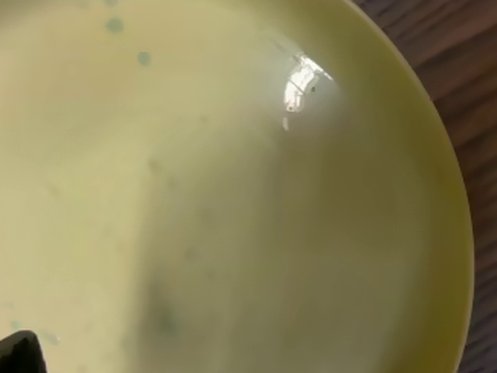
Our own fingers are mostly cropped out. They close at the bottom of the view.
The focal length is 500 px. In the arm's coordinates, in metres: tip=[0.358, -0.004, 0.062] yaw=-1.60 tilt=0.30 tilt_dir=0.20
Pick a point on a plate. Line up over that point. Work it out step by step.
Plate: pixel (149, 181)
Going straight down, the gripper lands at: (293, 260)
Offset right in the image ~ -0.047 m
Offset up in the image ~ 0.026 m
Image right, in the arm's axes = (cos(yaw), sin(yaw)) = (cos(-1.60), sin(-1.60)) = (-0.029, -1.000)
Image up, in the arm's axes = (-sin(yaw), cos(yaw)) = (1.000, -0.029)
Move = offset right * image right + offset up * image up = -0.047 * (-0.029, -1.000) + 0.026 * (1.000, -0.029) = (0.027, 0.046) m
Goal = tip + move = (0.358, -0.004) + (0.027, 0.046) = (0.385, 0.042) m
Length of the move = sqrt(0.027**2 + 0.046**2) = 0.053 m
Lined up to begin with (within 0.02 m)? 0.053 >= 0.02, so no
